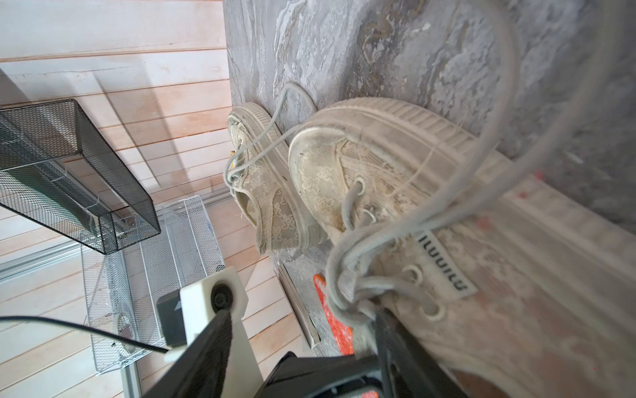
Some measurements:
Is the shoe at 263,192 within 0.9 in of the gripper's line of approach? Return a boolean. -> false
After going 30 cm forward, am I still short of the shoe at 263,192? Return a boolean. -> false
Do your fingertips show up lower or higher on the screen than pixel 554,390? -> higher
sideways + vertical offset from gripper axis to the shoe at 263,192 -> left 1.9 in, then down 0.8 in
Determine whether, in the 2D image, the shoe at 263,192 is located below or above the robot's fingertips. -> above
